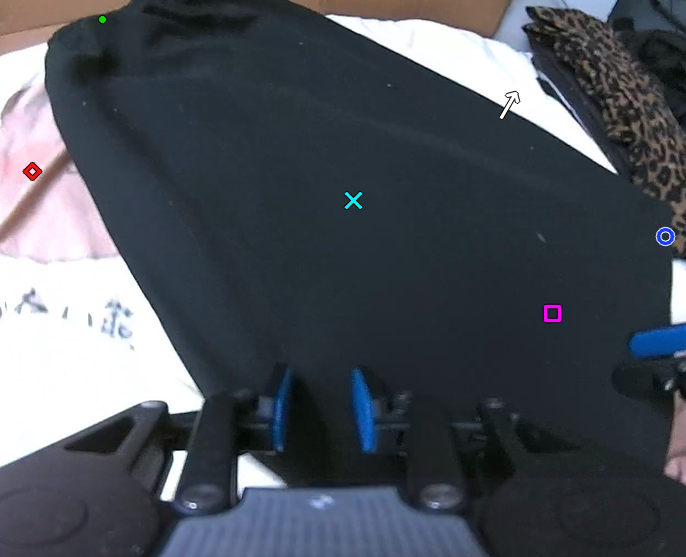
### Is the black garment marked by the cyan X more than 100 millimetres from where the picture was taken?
yep

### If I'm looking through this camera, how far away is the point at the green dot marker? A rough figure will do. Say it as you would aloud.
two hundred forty-five millimetres

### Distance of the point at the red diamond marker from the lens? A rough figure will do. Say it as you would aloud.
one hundred ninety-one millimetres

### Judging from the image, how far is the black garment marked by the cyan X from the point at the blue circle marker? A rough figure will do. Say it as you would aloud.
two hundred ninety-eight millimetres

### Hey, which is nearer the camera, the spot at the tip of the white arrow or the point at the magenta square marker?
the point at the magenta square marker

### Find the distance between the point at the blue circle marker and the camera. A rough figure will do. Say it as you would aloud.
two hundred eighty-five millimetres

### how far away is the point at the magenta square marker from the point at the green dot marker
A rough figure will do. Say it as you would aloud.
three hundred ninety-nine millimetres

